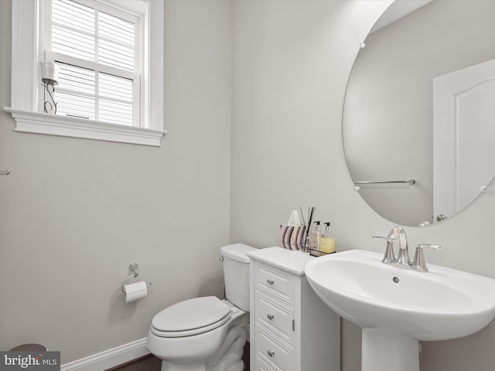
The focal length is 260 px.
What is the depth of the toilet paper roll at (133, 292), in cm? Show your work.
Edges: (123, 292), (147, 286)
Physical size ≈ 16.0 cm
Size in pixels = sqrt((147 - 123)^2 + (292 - 286)^2) = 25 px
Distance = focal length * physical size / size in pixels = 260 * 16.0 / 25 = 166.4 cm
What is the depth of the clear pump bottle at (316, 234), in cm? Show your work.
Edges: (316, 220), (314, 249)
Physical size ≈ 15.5 cm
Size in pixels = sqrt((316 - 314)^2 + (249 - 220)^2) = 29 px
Distance = focal length * physical size / size in pixels = 260 * 15.5 / 29 = 139.0 cm
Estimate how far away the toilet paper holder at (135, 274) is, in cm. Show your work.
Edges: (136, 262), (122, 292)
Physical size ≈ 22.4 cm
Size in pixels = sqrt((136 - 122)^2 + (292 - 262)^2) = 33 px
Distance = focal length * physical size / size in pixels = 260 * 22.4 / 33 = 176.5 cm
